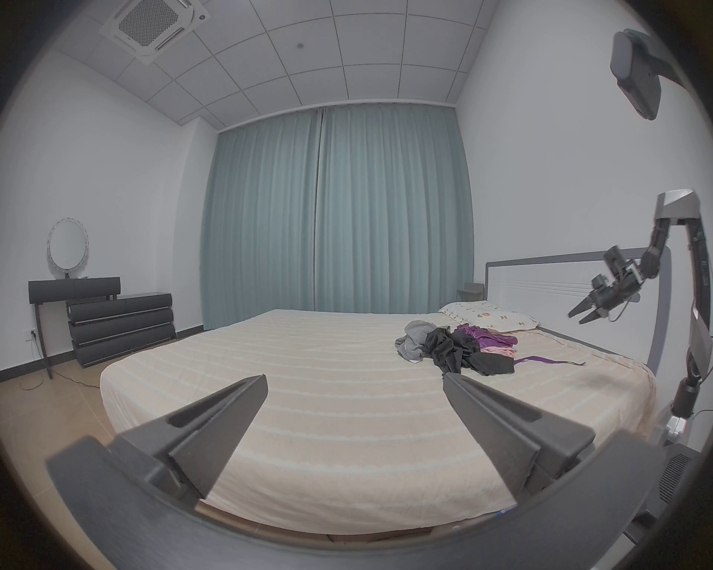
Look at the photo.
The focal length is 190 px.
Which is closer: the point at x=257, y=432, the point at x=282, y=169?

The point at x=257, y=432.

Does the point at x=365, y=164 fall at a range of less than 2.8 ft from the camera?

Nope.

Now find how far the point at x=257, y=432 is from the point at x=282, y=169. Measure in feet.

~8.0 ft.

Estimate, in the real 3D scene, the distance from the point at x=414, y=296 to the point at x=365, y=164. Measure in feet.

~5.0 ft.

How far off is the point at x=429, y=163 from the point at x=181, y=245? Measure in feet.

~10.0 ft.

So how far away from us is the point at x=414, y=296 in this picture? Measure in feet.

~6.3 ft.

